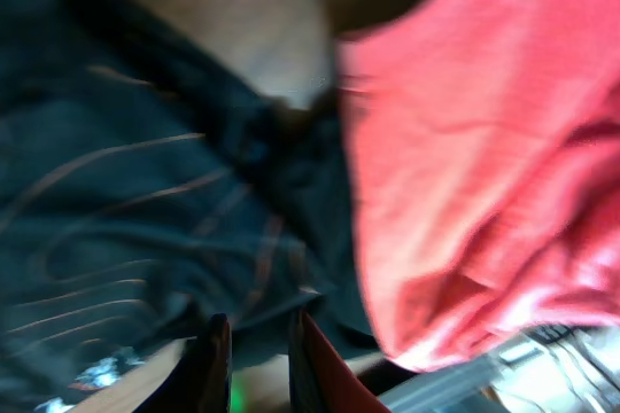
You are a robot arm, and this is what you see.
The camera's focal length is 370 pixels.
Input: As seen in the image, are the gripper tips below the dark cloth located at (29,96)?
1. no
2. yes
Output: 2.
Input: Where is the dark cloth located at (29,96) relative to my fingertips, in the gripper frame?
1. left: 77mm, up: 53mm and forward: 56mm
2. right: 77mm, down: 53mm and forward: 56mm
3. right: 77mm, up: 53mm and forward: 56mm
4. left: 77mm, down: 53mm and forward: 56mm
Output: 1.
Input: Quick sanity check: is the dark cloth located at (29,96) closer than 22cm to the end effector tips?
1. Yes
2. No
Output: 1.
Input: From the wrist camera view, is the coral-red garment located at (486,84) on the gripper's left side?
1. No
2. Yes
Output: 1.
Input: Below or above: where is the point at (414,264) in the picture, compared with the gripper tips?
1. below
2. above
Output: 2.
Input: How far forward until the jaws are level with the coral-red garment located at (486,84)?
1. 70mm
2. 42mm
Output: 1.
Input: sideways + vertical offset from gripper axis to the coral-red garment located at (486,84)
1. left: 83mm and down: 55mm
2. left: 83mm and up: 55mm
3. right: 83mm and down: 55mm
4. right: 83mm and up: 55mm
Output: 4.
